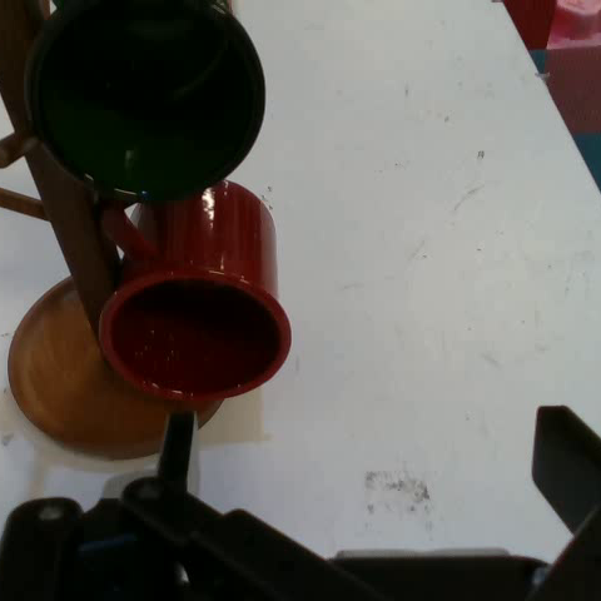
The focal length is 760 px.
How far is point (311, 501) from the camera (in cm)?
42.1
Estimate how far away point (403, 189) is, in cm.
56.7
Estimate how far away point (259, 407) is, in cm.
46.3
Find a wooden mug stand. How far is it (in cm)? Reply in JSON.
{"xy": [66, 388], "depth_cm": 47.4}
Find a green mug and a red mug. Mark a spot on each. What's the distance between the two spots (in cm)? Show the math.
Green mug: pixel (147, 88), depth ≈ 35.6 cm
Red mug: pixel (194, 328), depth ≈ 45.1 cm
Difference in the image plane ≈ 11.8 cm
Depth difference = 45.1 - 35.6 = 9.5 cm
Distance = √(difference in the image plane² + depth difference²) = √(11.8² + 9.5²) = 15.1 cm
